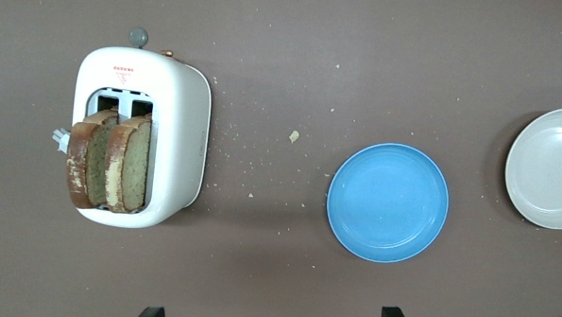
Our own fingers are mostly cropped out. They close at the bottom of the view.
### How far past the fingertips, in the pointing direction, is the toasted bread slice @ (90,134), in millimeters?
227 mm or so.

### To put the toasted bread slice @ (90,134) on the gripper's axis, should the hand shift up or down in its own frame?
Shift up.

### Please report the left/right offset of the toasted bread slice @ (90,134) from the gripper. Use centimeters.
Probably 21 cm left.

